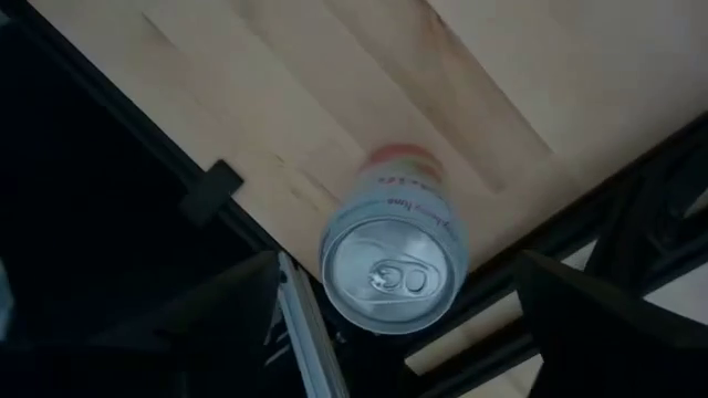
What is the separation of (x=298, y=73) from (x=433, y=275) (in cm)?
16.7

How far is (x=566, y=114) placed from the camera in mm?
222

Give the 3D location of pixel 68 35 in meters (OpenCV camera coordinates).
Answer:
(-0.211, -0.119, 0.257)

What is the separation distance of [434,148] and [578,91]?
0.09 metres

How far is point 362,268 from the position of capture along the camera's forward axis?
141 millimetres

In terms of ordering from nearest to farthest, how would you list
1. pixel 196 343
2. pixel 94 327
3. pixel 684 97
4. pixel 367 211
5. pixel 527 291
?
pixel 196 343, pixel 527 291, pixel 367 211, pixel 684 97, pixel 94 327

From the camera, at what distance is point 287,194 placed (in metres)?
0.27

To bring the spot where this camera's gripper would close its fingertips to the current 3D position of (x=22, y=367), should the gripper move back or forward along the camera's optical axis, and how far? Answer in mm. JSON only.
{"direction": "back", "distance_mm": 73}

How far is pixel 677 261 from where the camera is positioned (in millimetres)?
223

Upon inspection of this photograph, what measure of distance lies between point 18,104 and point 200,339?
345 mm

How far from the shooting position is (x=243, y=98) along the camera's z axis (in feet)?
0.83

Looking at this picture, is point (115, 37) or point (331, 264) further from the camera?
point (115, 37)

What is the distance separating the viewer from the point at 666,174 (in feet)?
0.67

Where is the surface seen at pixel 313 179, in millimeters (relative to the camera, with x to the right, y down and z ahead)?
(-34, -16, 266)

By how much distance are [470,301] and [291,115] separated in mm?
186

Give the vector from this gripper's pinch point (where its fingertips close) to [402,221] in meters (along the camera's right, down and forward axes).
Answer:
(0.005, -0.011, 0.024)

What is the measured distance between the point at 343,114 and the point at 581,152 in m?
0.16

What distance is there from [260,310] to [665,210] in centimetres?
22.5

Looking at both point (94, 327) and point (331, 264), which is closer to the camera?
point (331, 264)

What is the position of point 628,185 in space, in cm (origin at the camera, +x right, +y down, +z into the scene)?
(16.1, -1.0, 21.4)

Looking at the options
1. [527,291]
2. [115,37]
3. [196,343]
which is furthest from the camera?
[115,37]

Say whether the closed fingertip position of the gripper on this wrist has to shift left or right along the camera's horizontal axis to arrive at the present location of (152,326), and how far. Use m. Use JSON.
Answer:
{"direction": "left", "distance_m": 0.046}

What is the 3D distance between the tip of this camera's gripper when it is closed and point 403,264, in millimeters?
30

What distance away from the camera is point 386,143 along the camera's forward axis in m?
0.25

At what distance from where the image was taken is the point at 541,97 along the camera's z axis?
22.1 cm

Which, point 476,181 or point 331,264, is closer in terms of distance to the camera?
point 331,264

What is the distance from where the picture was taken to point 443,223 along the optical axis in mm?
139
